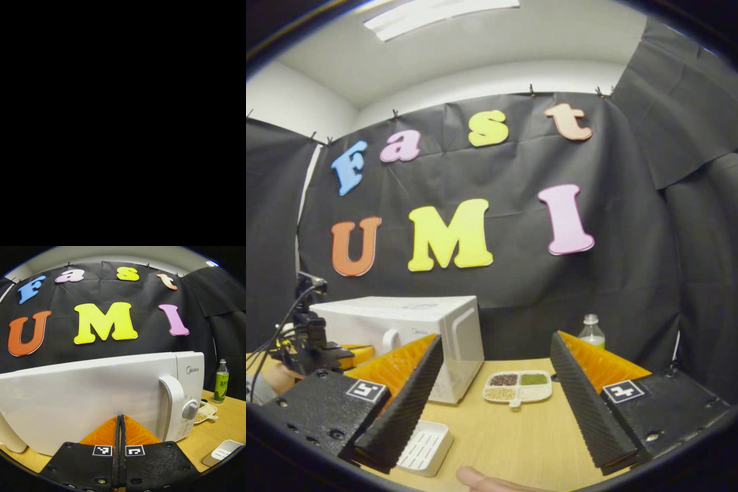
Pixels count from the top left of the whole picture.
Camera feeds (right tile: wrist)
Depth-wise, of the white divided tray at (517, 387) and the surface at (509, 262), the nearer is the white divided tray at (517, 387).
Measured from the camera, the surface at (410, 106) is 1.304 m away.
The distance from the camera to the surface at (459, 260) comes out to 0.816 m.
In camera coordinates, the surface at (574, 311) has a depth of 0.676 m.
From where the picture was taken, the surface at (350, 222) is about 0.904 m away.
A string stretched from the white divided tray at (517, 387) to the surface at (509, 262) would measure 0.473 m.
